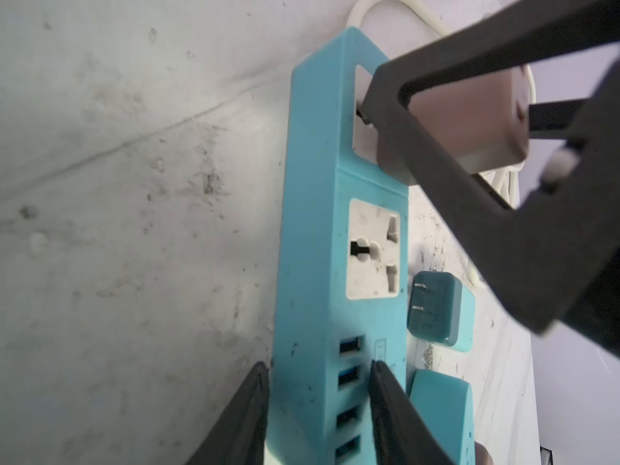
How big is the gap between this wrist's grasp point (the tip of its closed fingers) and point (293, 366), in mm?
10

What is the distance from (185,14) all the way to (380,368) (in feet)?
0.425

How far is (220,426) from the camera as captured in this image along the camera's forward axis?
67 mm

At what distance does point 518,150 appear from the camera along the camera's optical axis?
0.253 ft

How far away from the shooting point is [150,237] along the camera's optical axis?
3.19 inches

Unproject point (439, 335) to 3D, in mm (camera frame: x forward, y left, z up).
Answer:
(157, -79, -59)

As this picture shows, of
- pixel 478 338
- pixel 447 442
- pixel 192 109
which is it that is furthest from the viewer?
pixel 478 338

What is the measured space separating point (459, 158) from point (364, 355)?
0.237ft

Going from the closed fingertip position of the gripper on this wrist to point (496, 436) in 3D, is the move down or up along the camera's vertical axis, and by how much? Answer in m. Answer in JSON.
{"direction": "down", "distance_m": 0.162}

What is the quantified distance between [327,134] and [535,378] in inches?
24.45

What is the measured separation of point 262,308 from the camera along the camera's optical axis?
10.4cm

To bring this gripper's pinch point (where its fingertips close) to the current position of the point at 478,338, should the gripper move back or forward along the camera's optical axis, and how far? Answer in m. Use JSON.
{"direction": "forward", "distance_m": 0.164}

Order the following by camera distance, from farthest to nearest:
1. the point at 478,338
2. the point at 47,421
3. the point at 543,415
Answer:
1. the point at 543,415
2. the point at 478,338
3. the point at 47,421

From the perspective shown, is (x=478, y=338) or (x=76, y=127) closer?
(x=76, y=127)

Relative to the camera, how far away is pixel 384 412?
76 mm

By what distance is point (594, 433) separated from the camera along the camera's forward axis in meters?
0.421

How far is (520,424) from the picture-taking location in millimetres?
348

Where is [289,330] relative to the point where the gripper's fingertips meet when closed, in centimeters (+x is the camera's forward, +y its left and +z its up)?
(0.5, 1.1, 1.5)

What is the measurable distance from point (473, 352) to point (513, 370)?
6.17 inches

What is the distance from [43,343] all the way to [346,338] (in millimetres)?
81

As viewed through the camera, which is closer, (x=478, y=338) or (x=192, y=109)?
(x=192, y=109)

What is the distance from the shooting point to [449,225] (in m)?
0.060

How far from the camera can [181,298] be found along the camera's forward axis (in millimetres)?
86

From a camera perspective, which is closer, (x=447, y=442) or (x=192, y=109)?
(x=192, y=109)

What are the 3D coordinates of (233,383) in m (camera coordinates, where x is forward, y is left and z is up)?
(0.096, 0.027, -0.050)

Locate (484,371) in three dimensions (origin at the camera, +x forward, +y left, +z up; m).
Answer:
(0.264, -0.181, -0.135)

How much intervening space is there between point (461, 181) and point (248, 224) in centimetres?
7.3
